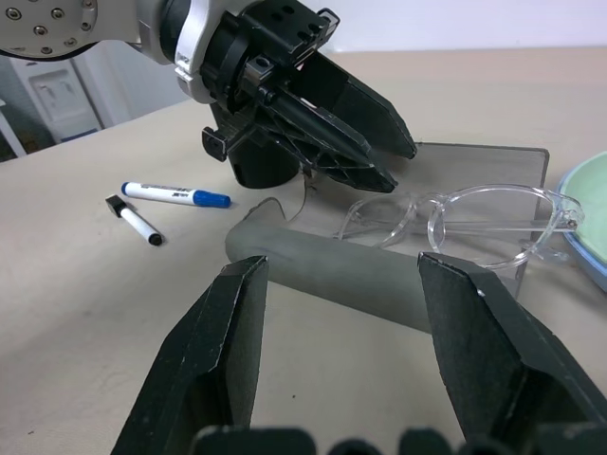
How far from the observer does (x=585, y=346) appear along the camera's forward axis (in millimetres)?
147

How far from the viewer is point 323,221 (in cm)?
24.1

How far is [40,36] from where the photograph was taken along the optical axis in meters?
0.18

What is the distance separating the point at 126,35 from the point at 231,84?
0.229 ft

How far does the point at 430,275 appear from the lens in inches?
3.85

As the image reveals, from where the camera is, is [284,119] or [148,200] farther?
[148,200]

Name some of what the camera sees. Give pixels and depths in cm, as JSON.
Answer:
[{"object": "black cup", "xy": [260, 171], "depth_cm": 29.2}]

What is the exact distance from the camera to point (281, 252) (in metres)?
0.19

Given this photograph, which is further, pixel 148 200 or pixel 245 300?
pixel 148 200

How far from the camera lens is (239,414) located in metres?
0.07

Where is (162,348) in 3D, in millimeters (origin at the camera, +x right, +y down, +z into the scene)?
(-24, 21, 66)

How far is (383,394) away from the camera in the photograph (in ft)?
0.49

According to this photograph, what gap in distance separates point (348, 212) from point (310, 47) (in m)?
0.10

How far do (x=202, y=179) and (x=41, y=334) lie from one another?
0.591ft

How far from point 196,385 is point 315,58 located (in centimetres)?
18.1

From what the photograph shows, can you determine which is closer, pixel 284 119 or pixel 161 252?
pixel 284 119

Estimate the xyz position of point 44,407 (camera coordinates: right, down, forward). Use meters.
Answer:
(-0.116, 0.081, 0.170)

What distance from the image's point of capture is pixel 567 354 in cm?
6.3
